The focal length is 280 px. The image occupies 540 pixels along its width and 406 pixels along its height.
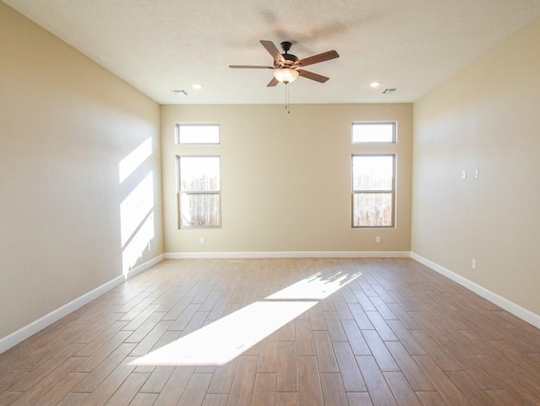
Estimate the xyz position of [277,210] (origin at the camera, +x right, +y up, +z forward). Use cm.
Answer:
(16, -15, 558)

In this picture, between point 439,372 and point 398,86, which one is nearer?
point 439,372

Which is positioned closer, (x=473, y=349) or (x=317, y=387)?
(x=317, y=387)

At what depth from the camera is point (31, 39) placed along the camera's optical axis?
2.83m

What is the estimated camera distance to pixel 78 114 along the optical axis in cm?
341

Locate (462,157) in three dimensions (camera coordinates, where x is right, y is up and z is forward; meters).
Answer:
(2.67, 0.63, 3.82)

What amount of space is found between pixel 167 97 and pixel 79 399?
4.54m

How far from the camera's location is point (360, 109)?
17.8ft

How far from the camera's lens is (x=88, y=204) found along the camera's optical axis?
355cm

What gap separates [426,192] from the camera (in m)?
4.85

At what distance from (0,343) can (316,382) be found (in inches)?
102

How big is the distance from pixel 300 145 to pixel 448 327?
12.6ft

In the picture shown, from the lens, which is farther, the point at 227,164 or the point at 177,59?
the point at 227,164

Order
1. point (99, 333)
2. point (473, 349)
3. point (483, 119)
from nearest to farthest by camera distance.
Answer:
point (473, 349) → point (99, 333) → point (483, 119)

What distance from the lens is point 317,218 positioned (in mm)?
5544

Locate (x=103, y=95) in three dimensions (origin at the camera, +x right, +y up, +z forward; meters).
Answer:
(-2.20, 1.43, 3.89)

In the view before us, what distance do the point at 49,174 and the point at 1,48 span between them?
112cm

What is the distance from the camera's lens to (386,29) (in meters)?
2.87

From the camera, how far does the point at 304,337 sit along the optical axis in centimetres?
257

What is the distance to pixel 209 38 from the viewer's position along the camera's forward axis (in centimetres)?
310

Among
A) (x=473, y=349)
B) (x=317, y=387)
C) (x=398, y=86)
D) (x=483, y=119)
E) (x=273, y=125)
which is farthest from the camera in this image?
(x=273, y=125)

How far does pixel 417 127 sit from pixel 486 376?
436 centimetres

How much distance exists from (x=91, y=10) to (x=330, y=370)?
3682mm
